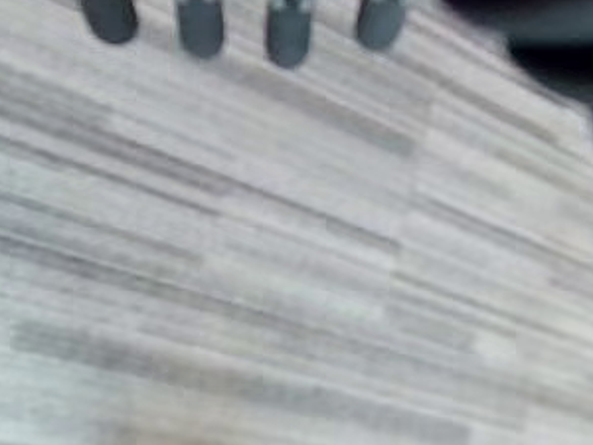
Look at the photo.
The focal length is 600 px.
How far away does pixel (376, 264) sit from the point where this was shot? Answer in a sentence.
Answer:
The depth is 27.7 in.
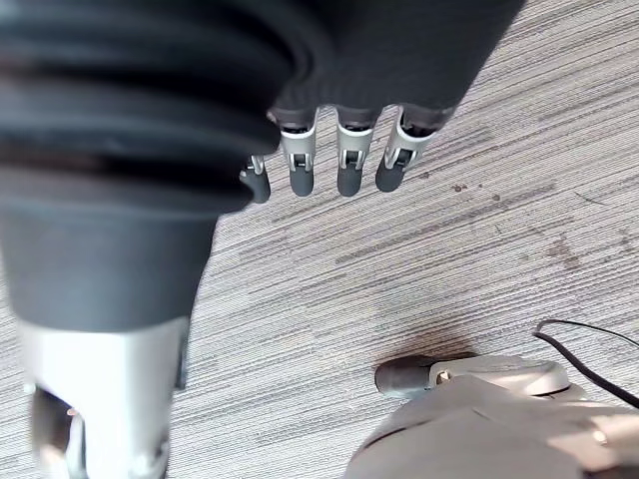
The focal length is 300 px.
How far away does pixel (311, 126) sit from the point where this was shot? Answer in a sentence.
Answer:
The depth is 6.2 in.
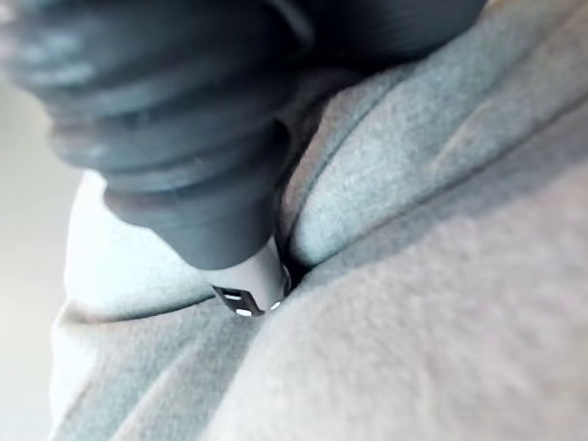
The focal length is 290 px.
How far away does pixel (294, 348) sit from the point where this was shot? Answer in a sentence.
Answer:
The depth is 2.9 in.
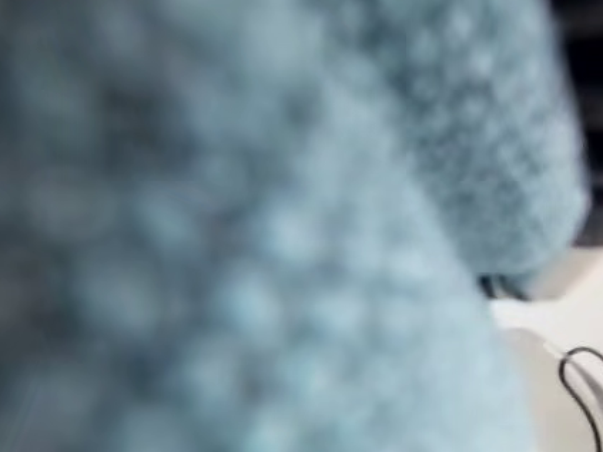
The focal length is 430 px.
How far away does pixel (449, 80) sit from the point where this was shot? Answer in a sentence.
Answer:
The depth is 1.7 in.
